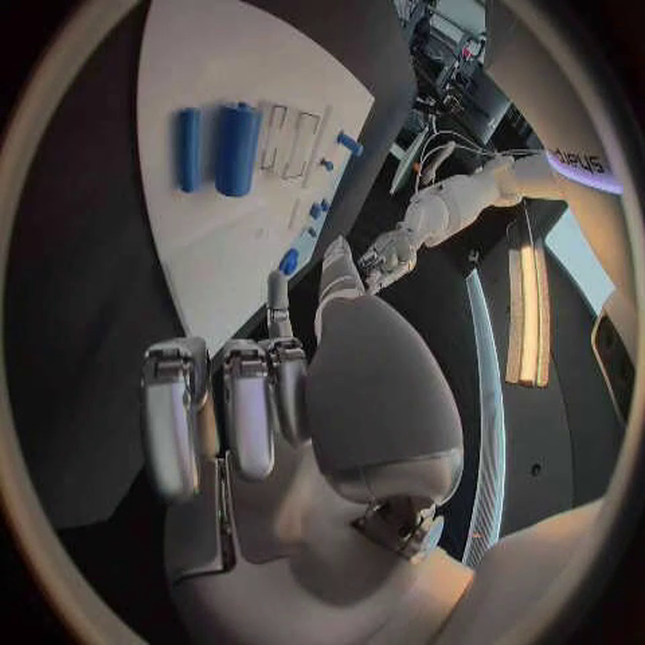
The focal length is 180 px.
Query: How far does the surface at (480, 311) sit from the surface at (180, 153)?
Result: 120.2 in.
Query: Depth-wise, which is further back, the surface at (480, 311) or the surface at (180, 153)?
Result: The surface at (480, 311).
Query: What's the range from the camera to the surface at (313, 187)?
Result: 11.4 in.
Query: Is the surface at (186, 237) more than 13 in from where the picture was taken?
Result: No.
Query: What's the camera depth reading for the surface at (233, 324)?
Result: 13.2 in.
